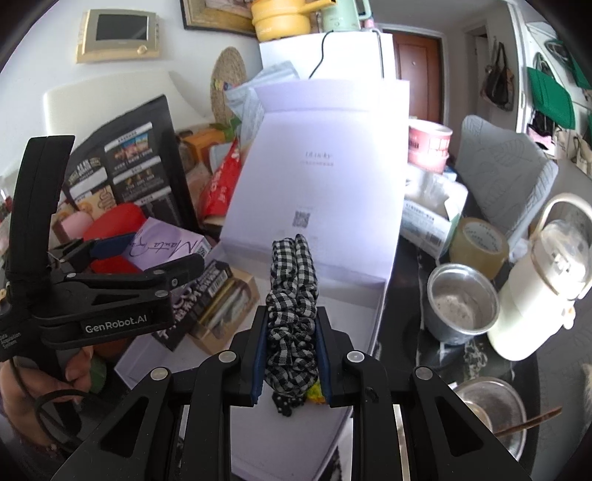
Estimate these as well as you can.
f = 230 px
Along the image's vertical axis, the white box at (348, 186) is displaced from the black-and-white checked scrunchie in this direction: up.
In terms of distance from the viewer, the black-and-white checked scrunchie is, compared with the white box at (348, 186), closer.
